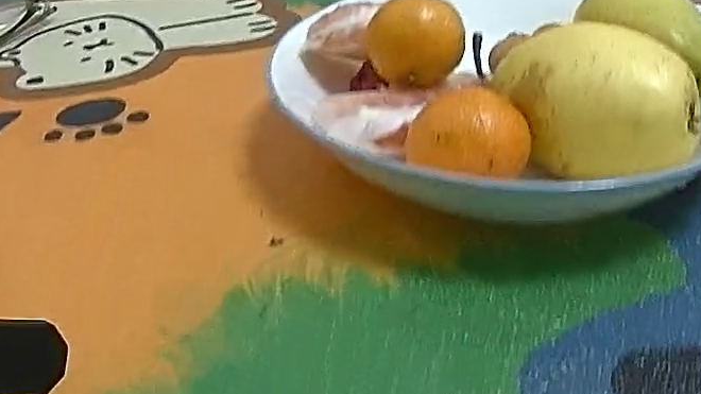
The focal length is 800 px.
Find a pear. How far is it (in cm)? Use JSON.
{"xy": [610, 102], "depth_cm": 26.0}
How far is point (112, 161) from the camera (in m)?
0.337
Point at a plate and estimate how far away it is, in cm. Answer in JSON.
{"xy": [497, 6], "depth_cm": 39.7}
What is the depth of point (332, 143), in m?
0.264
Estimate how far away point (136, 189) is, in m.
0.318
